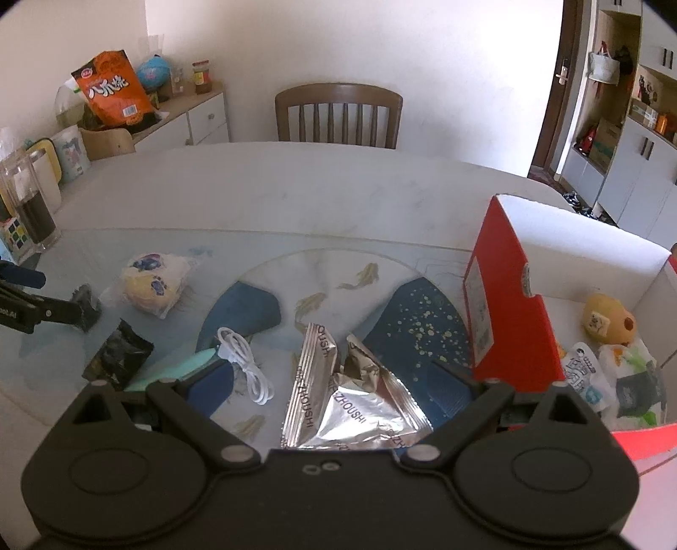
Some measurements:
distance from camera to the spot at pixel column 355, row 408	19.2cm.
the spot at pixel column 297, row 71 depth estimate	98.4cm.
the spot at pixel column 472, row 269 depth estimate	28.8cm.
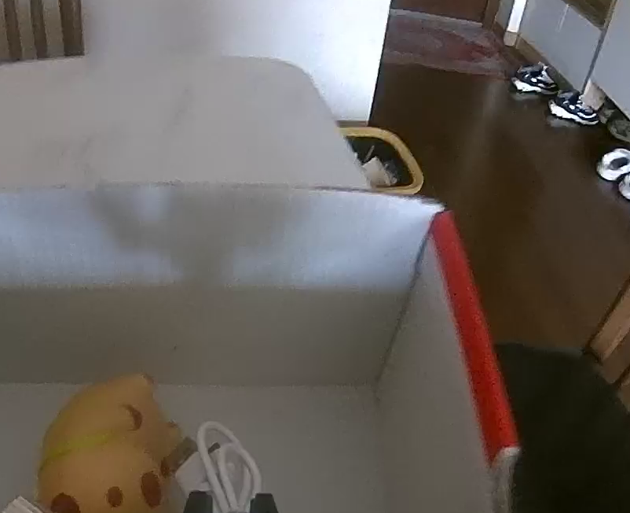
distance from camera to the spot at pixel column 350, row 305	23.6cm.
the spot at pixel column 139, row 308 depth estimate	22.5cm.
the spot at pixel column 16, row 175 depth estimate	36.4cm.
